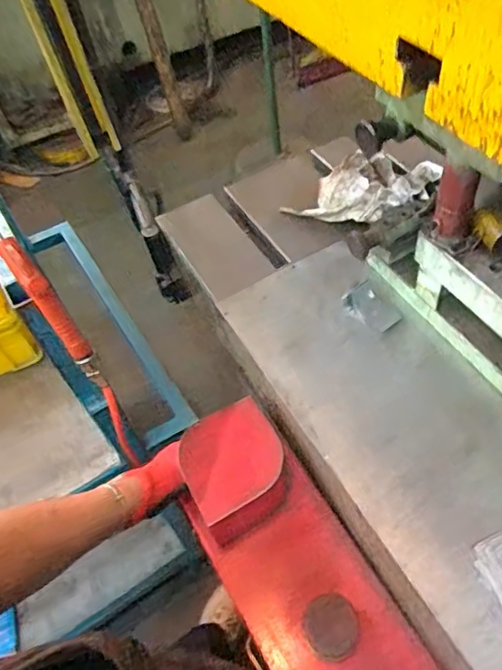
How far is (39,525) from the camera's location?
485 mm

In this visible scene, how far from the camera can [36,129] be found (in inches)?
95.63

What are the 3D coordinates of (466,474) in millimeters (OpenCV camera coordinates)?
(239, 154, 576)

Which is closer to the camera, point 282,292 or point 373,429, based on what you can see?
point 373,429

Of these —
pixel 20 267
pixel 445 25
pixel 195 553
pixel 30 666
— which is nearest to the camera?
pixel 30 666

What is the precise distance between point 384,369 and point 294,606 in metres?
0.294

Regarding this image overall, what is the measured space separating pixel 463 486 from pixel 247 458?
0.799 feet

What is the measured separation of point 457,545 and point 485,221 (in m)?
0.342

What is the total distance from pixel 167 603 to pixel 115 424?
0.760 meters

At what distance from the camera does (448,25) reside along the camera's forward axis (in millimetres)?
278

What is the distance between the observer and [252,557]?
643 mm

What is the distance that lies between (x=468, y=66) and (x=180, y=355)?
6.532ft

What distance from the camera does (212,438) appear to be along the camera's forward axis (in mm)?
640

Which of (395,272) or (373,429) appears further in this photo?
(395,272)

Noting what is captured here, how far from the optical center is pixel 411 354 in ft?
2.193

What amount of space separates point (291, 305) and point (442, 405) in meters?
0.248

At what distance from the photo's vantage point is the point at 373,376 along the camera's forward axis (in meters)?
0.660

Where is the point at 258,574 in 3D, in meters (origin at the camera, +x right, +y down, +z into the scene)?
(0.010, 0.280, 0.632)

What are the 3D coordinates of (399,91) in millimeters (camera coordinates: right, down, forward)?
(100, -164, 345)

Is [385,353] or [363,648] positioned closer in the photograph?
[363,648]

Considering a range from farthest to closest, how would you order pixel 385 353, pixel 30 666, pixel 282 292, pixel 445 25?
pixel 282 292
pixel 385 353
pixel 445 25
pixel 30 666

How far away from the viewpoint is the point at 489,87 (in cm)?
27.2

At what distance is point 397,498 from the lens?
0.568 meters
